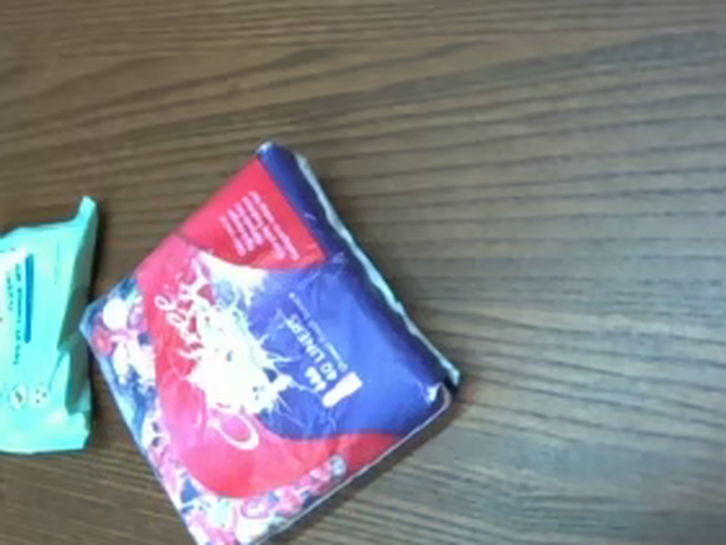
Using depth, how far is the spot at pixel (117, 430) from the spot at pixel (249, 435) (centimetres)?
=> 11.7
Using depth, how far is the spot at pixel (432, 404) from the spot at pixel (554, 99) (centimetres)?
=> 14.6
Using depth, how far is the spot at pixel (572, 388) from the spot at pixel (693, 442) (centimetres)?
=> 5.0
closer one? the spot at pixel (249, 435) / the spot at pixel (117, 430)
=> spot at pixel (249, 435)
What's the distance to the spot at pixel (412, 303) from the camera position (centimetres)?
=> 37.8
